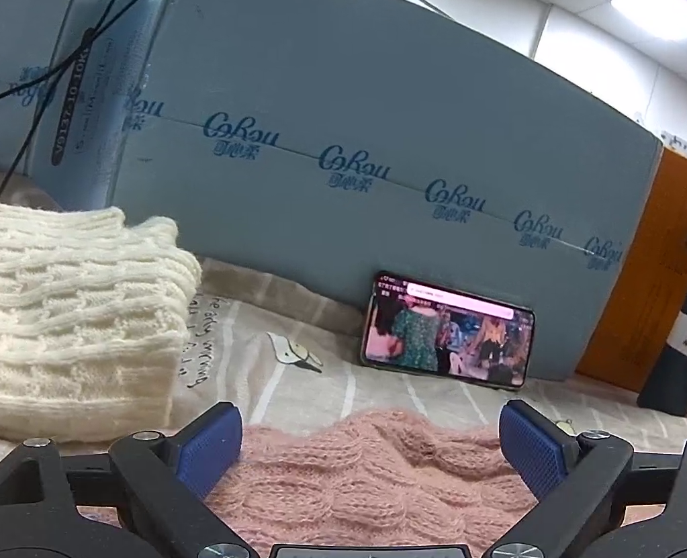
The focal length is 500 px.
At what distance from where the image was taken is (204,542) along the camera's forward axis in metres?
0.064

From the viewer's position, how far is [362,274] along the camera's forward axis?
401mm

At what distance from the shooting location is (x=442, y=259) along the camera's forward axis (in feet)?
1.350

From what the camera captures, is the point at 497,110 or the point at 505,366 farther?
the point at 505,366

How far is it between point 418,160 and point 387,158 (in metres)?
0.025

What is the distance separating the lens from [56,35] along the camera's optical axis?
31.4 centimetres

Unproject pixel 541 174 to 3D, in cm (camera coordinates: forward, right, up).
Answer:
(40.6, 17.1, 9.2)

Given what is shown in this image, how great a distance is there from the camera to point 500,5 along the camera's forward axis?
3.500 m

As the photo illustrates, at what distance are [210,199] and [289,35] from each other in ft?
0.437

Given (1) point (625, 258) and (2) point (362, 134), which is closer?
(2) point (362, 134)

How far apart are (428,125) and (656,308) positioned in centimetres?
33.7

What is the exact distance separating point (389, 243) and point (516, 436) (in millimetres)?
282

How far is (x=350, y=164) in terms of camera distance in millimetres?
373

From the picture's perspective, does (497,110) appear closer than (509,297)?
Yes

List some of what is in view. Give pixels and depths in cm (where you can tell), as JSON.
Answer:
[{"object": "folded cream cable-knit sweater", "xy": [1, 309]}, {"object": "orange box", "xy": [679, 268], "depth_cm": 46.7}, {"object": "patterned sheet", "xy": [303, 355], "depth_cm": 34.3}, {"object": "pink knitted sweater", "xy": [371, 470]}, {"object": "phone", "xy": [448, 330], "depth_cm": 40.9}]

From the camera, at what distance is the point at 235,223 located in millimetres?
369

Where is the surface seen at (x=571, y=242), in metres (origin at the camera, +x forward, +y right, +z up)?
(0.434, 0.212, 0.035)

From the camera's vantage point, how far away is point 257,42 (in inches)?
13.02
